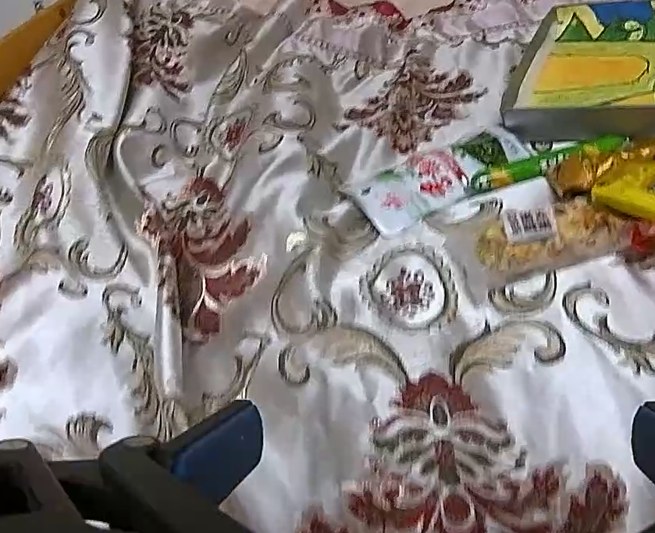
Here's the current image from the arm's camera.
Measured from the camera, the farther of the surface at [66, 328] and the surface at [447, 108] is the surface at [447, 108].
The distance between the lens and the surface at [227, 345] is 36.3 centimeters.
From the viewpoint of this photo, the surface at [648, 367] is 27.4 centimeters away.
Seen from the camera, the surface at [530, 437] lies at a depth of 27.0 centimeters.
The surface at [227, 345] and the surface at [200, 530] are 29.4 centimeters apart.
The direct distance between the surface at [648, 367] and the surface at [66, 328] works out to 34.6 centimeters.
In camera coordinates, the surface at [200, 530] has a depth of 7.3 centimeters.
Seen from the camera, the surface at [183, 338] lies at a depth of 40.7 centimeters.
